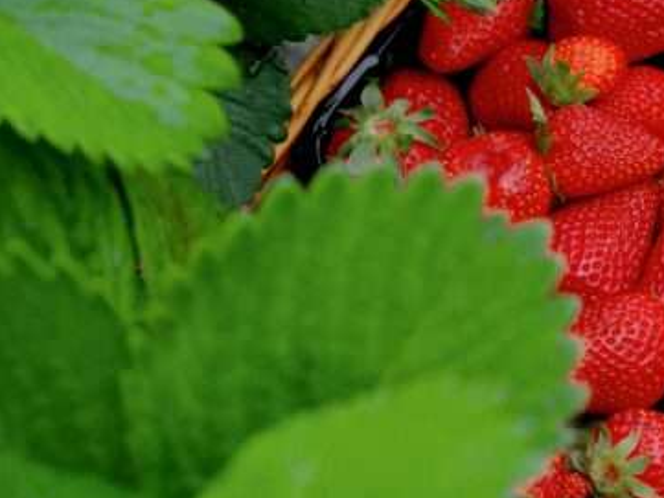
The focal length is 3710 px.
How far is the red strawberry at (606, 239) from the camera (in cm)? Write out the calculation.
Edge pixels: (606, 194), (606, 295)
Real size ≈ 2.4 cm
Size in the image = 295 − 194 = 101 px
Depth = focal length × real size ÷ size in the image = 3710 × 2.4 ÷ 101 = 88.2 cm
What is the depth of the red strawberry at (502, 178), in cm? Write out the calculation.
Edge pixels: (454, 143), (548, 214)
Real size ≈ 2.8 cm
Size in the image = √((548 − 454)² + (214 − 143)²) = 118 px
Depth = focal length × real size ÷ size in the image = 3710 × 2.8 ÷ 118 = 88.0 cm
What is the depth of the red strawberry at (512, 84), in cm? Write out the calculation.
Edge pixels: (523, 38), (523, 130)
Real size ≈ 2.3 cm
Size in the image = 130 − 38 = 92 px
Depth = focal length × real size ÷ size in the image = 3710 × 2.3 ÷ 92 = 92.8 cm
